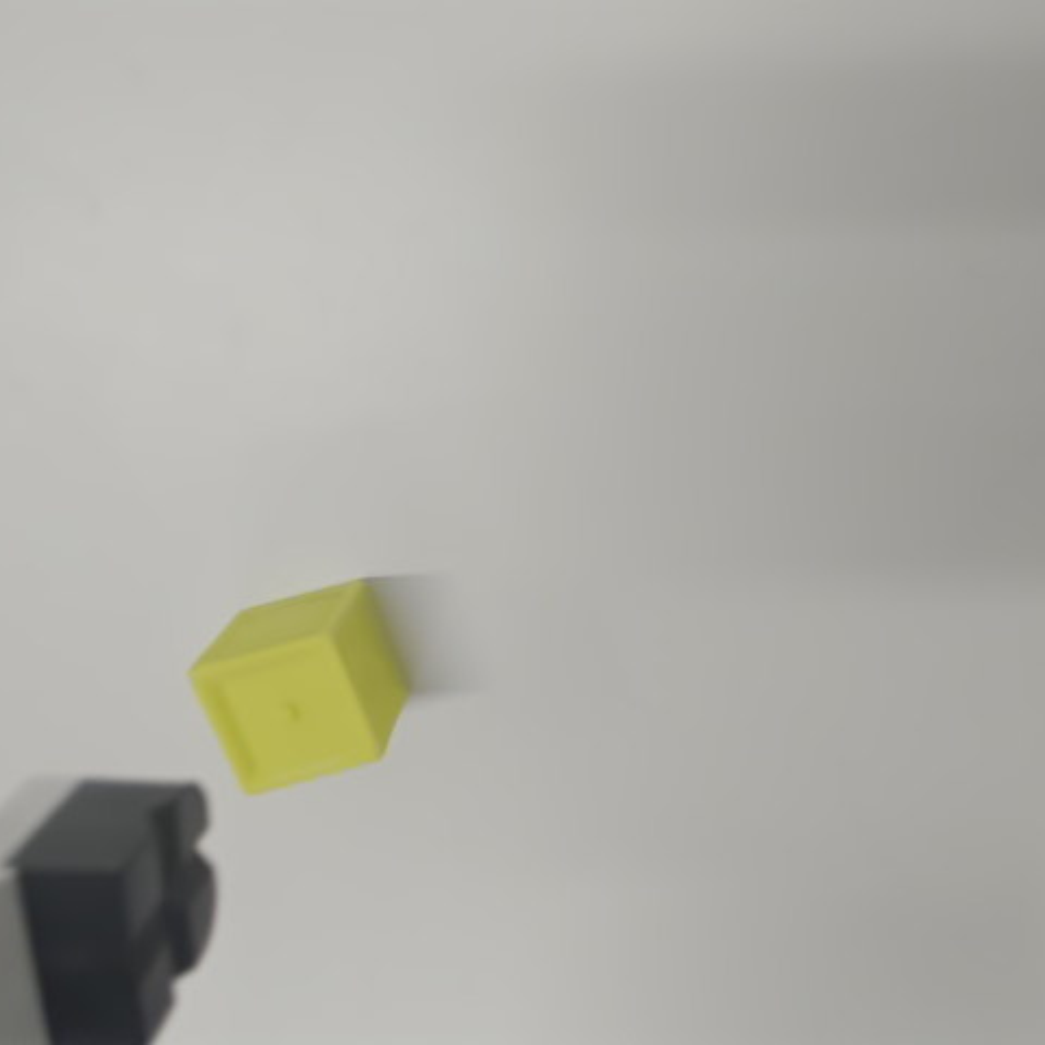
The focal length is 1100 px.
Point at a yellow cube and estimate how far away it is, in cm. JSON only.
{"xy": [299, 689], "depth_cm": 40.5}
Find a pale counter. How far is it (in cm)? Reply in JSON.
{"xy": [810, 327], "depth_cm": 41.5}
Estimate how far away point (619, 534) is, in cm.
44.0
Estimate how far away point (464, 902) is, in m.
0.49
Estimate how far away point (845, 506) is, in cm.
43.7
